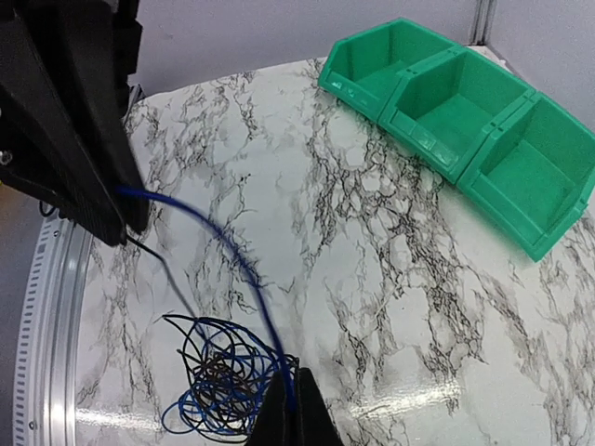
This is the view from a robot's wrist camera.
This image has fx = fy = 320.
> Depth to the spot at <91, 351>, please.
Somewhere near 29.2 centimetres.
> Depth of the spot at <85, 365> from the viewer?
Roughly 28.4 centimetres from the viewpoint.
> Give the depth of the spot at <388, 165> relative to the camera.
Roughly 36.6 centimetres.
